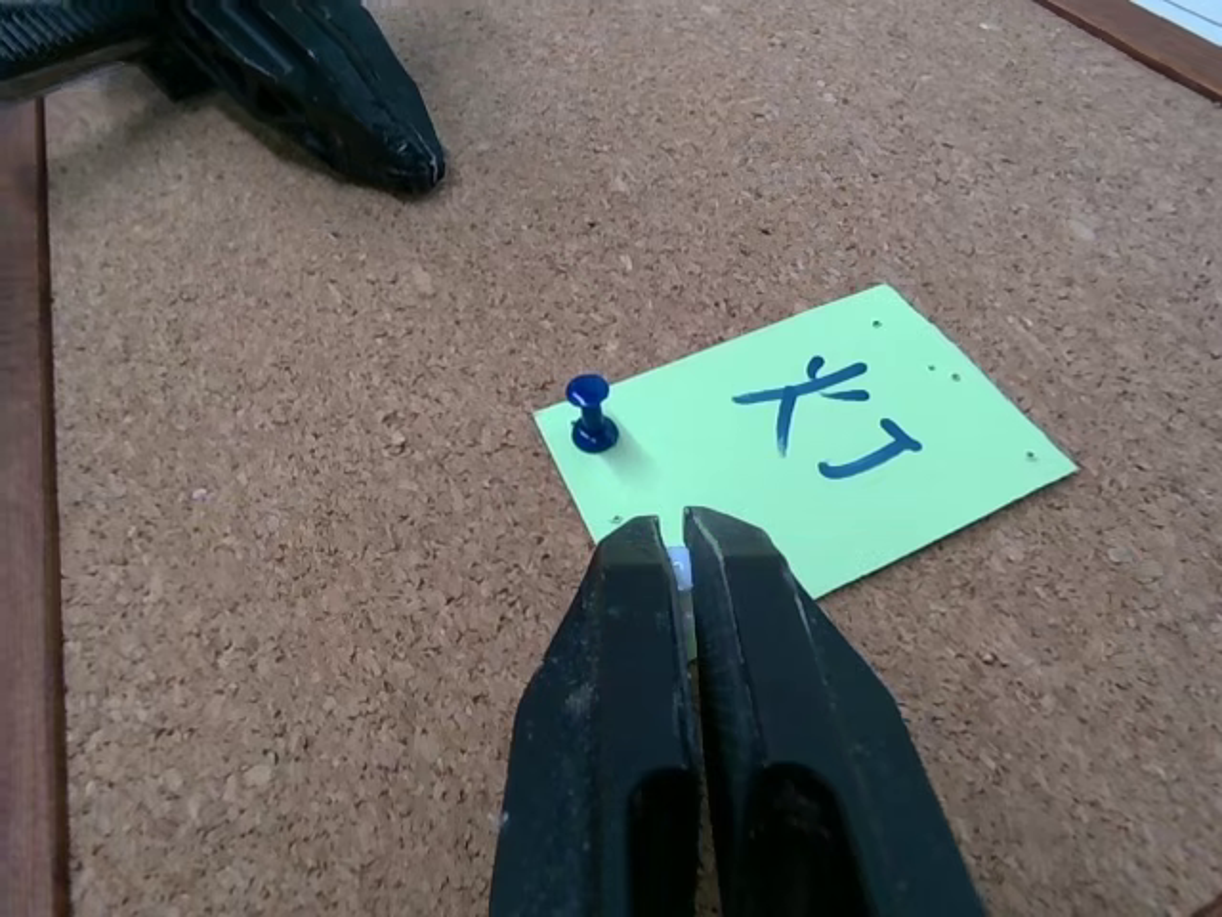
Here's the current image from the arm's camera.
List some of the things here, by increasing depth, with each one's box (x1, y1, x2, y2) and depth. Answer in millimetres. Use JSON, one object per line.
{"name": "blue push pin", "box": [565, 374, 619, 453], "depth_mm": 124}
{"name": "green paper note", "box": [535, 287, 1075, 598], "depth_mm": 126}

